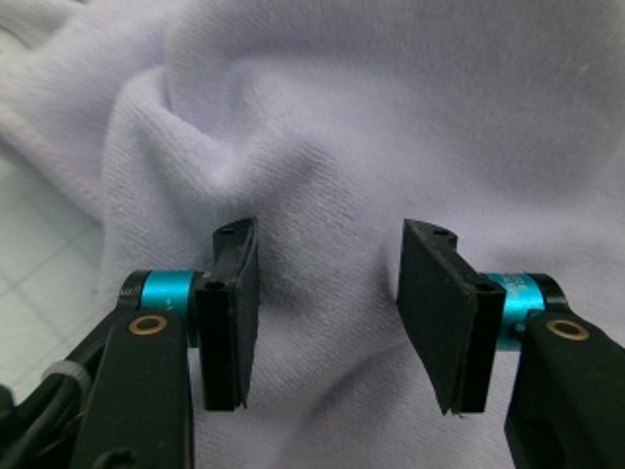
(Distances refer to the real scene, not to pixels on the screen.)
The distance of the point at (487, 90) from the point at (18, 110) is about 0.137 m.
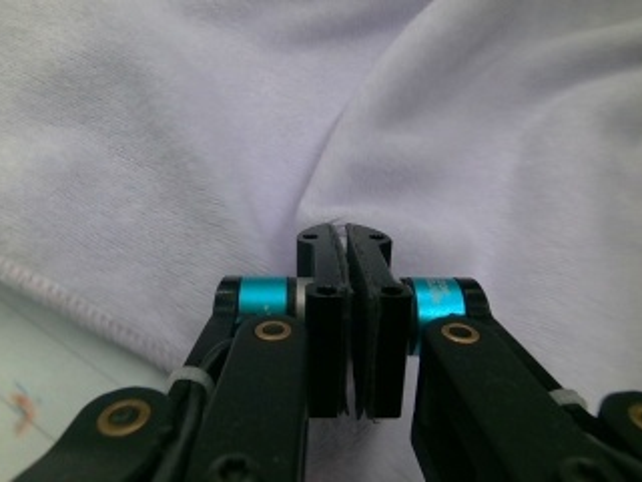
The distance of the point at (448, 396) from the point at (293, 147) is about 0.111 m.
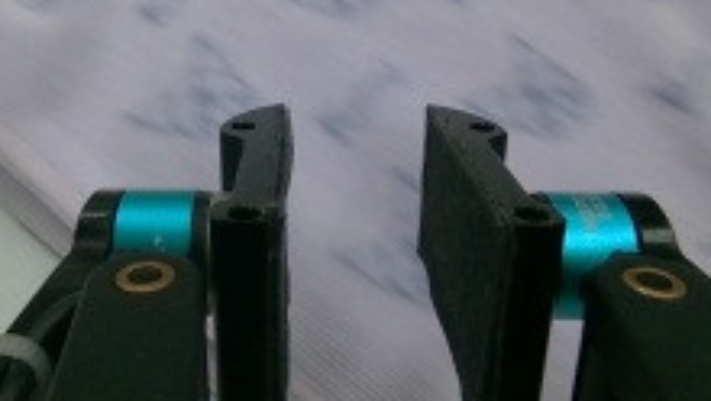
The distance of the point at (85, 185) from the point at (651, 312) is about 0.127 m.
